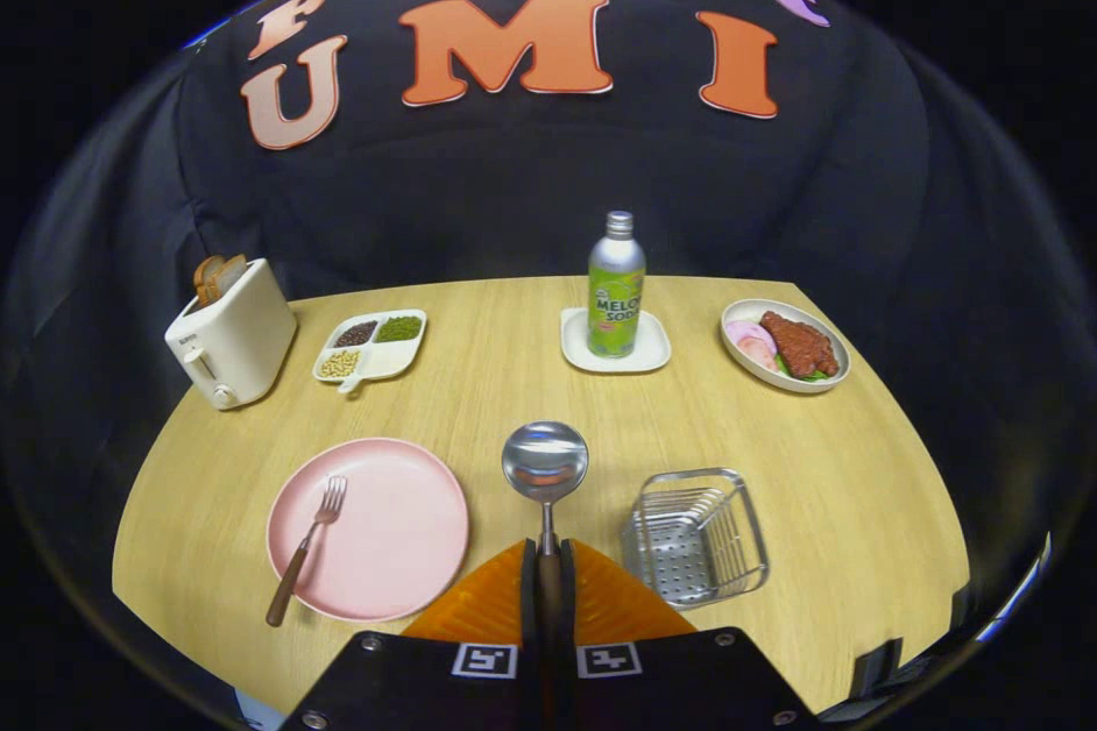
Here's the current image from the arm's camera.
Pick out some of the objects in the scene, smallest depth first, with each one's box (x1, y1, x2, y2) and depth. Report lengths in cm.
1. metal wire basket: [621, 468, 770, 610], 27.1 cm
2. pink plate: [267, 438, 468, 622], 28.4 cm
3. fork with wooden handle: [266, 476, 347, 626], 31.0 cm
4. green soda bottle: [588, 211, 646, 359], 35.5 cm
5. white toaster: [164, 258, 298, 410], 35.6 cm
6. brown fried meat: [760, 311, 838, 377], 40.2 cm
7. white divided dish: [312, 308, 427, 393], 45.4 cm
8. white divided dish: [560, 307, 672, 374], 45.8 cm

